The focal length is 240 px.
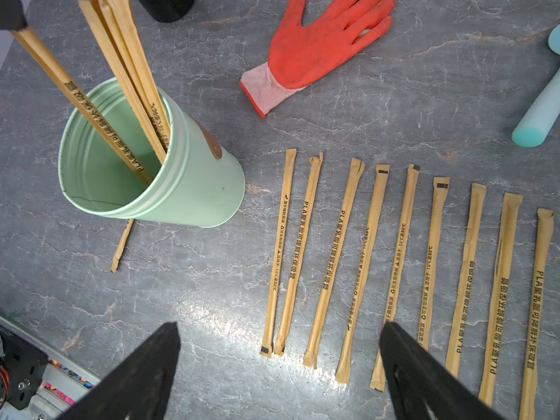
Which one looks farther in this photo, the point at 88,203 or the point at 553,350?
the point at 553,350

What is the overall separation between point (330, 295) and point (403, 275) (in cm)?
8.4

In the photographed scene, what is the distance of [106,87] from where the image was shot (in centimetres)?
18.1

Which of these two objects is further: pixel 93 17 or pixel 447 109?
pixel 447 109

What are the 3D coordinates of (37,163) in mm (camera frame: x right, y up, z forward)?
(-412, 73, 392)

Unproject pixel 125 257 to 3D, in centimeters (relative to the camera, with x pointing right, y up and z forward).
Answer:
(-22.2, -6.3, 33.8)

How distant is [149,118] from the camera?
0.573 feet

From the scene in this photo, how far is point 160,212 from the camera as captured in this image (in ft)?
0.65

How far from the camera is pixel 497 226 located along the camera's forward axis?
0.847 ft

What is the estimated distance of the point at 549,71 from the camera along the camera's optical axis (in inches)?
10.47

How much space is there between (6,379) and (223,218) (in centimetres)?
38.6

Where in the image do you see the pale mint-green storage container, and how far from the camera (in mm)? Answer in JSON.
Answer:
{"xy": [194, 189], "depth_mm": 206}

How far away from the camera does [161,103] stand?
0.537ft

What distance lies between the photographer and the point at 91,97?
0.603ft

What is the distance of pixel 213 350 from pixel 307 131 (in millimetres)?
288

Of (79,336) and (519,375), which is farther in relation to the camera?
(79,336)

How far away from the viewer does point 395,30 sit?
0.30m

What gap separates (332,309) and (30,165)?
0.53 metres
